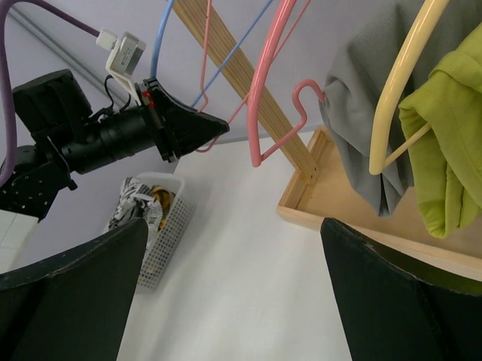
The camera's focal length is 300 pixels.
Q: Which way to the yellow-green garment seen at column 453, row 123 from the tool tip, left or right?
A: Right.
Q: How far away does the yellow-green garment sit from the point where this was shot? Roughly is fine. Spell it out.
A: One hundred ninety-three millimetres.
